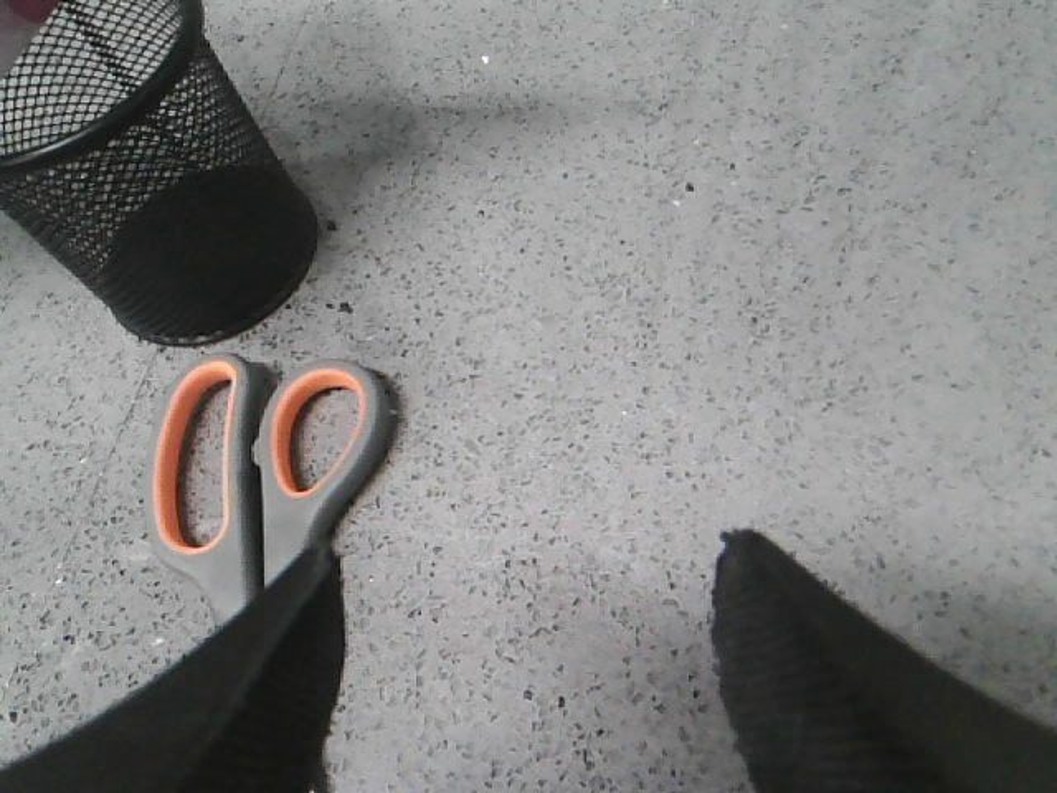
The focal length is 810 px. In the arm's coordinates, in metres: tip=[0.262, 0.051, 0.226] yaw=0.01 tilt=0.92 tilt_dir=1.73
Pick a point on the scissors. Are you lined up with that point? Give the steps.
Scissors: at (276, 516)
Going straight down, the gripper lands at: (622, 718)
Offset right in the image ≈ -0.095 m
Offset up in the image ≈ 0.059 m
Image right, in the arm's axes = (cos(yaw), sin(yaw)) = (cos(0.01), sin(0.01)) = (1.000, 0.010)
Image up, in the arm's axes = (-sin(yaw), cos(yaw)) = (-0.010, 1.000)
Move = offset right * image right + offset up * image up = -0.095 * (1.000, 0.010) + 0.059 * (-0.010, 1.000) = (-0.096, 0.058) m
Goal = tip + move = (0.262, 0.051) + (-0.096, 0.058) = (0.166, 0.109) m
Length of the move = sqrt((-0.096)^2 + 0.058^2) = 0.112 m
Lined up (within 0.02 m)? 0.112 >= 0.02, so no
